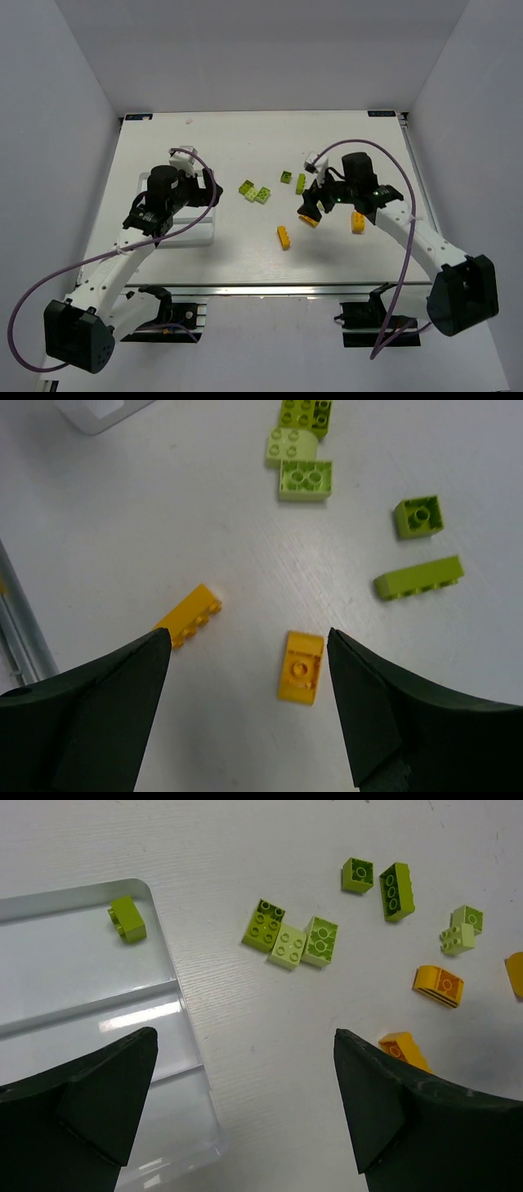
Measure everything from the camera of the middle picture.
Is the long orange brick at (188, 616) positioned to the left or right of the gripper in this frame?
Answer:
Left.
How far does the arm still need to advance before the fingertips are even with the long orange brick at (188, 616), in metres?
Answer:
Roughly 0.082 metres.
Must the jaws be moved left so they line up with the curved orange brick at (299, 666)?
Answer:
Nope.
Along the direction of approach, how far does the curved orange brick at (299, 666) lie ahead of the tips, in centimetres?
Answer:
Roughly 5.1 centimetres.
